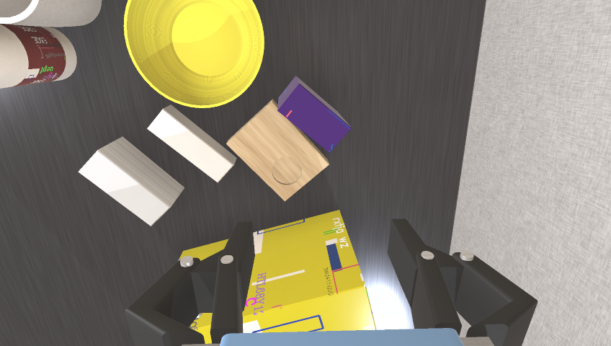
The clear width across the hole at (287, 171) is 1 inch.
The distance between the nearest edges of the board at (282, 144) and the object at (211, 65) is 1 inch.
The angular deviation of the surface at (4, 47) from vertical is 25°.
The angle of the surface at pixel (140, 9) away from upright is 16°.
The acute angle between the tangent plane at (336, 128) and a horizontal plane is 0°.
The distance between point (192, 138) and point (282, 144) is 3 inches.
